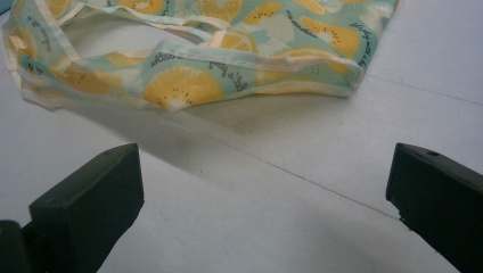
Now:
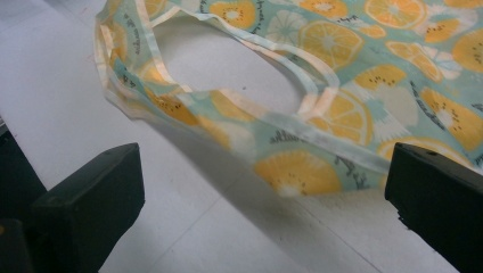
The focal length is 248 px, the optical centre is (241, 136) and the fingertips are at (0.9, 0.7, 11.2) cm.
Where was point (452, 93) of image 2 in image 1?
[335, 21]
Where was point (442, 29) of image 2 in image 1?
out of view
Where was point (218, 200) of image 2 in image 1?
[140, 156]
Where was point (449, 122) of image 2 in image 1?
[328, 39]
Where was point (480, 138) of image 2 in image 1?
[357, 47]
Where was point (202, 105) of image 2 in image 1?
[97, 62]
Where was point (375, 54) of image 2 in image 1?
out of view
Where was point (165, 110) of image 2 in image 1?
[75, 86]
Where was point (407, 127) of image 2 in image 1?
[287, 44]
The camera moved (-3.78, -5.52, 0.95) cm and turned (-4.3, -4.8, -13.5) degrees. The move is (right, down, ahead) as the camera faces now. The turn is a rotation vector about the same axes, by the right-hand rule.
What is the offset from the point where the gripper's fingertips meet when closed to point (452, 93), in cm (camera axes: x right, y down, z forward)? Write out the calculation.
Match in image 1: (335, 21)
Lens distortion: small
With the camera's turn undone = (335, 21) rotated by (4.3, 4.8, 13.5) degrees = (392, 22)
Disparity in y = 22 - 93 = -71 px
Pixels from centre = 22 - 136 = -114 px
Depth = (focal length · move down - pixels from centre · move ahead) / disparity = (248 · (-5.52) - (-114) · 0.95) / (-71) = (-1368.96 - (-108.3)) / (-71) = -1260.66 / (-71) = 17.8 cm
Right of the camera ≈ 15.4 cm
Down from the camera ≈ -3.0 cm
From the fingertips = (right, down, depth) - fingertips = (15.4, -3.0, 17.8) - (0.9, 0.7, 11.2) = (14.5, -3.7, 6.6) cm
Between the fingers? no
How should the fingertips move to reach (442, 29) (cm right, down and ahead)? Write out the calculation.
Match in image 1: out of view, so can't triangulate
Depth by eye ≈ 21.1 cm
Right of the camera ≈ 17.3 cm
Down from the camera ≈ -9.2 cm
From the fingertips = (right, down, depth) - fingertips = (17.3, -9.2, 21.1) - (0.9, 0.7, 11.2) = (16.4, -9.9, 9.9) cm
Between the fingers? no
